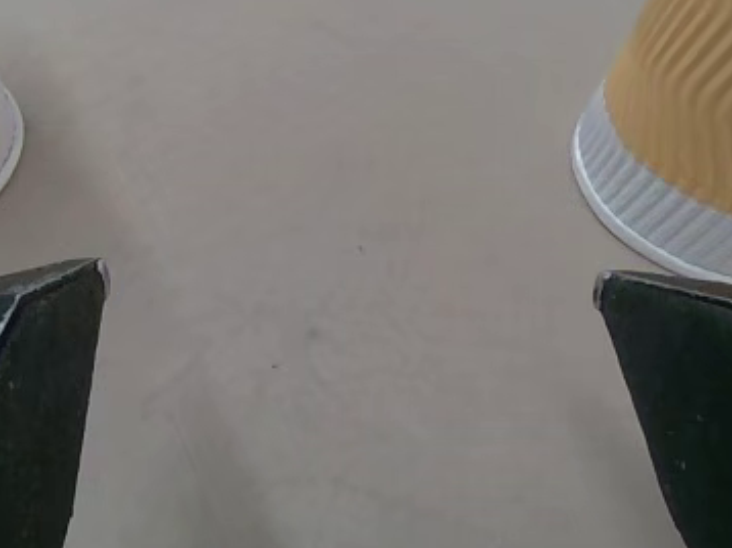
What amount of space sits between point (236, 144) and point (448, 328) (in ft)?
0.237

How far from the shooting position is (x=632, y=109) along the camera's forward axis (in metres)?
0.188

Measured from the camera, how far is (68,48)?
0.719ft

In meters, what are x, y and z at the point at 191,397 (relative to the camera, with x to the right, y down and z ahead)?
(-0.034, 0.024, 0.156)

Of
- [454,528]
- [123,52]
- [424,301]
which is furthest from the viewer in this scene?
[123,52]

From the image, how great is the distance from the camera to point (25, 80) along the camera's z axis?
0.209 metres

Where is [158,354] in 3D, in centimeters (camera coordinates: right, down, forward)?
(-4.2, 1.6, 16.2)

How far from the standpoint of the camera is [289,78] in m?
0.218

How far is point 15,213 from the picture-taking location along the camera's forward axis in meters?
0.181

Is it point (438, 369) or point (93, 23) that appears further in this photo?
point (93, 23)

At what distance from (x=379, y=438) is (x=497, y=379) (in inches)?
1.09

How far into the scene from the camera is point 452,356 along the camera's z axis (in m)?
0.168

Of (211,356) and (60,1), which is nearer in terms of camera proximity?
(211,356)

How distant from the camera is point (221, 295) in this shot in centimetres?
17.2

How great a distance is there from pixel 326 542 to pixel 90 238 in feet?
0.282

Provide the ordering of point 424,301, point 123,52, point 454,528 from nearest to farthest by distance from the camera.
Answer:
point 454,528
point 424,301
point 123,52

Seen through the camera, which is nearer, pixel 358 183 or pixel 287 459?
pixel 287 459

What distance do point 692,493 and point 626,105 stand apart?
0.394 ft

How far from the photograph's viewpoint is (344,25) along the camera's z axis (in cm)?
23.5

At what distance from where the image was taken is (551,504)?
0.150 m

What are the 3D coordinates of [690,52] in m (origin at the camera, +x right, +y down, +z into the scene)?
(0.066, -0.046, 0.171)

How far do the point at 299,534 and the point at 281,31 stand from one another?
14.6 centimetres
